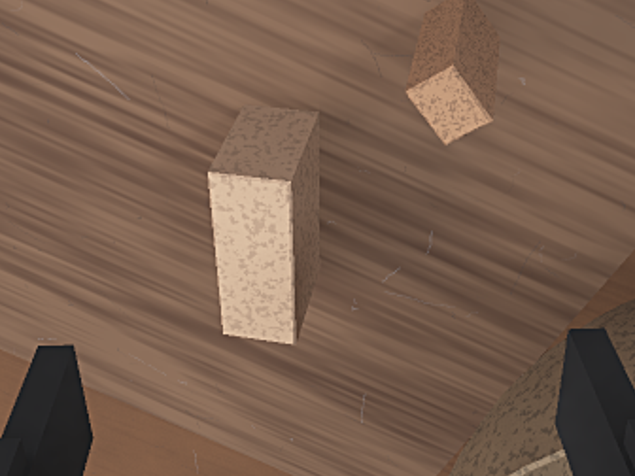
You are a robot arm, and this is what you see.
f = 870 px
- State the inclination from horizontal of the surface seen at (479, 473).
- 85 deg
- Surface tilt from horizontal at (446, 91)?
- 0 deg
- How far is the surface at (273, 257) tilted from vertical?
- 90 deg
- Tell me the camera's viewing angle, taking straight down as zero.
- 41 deg
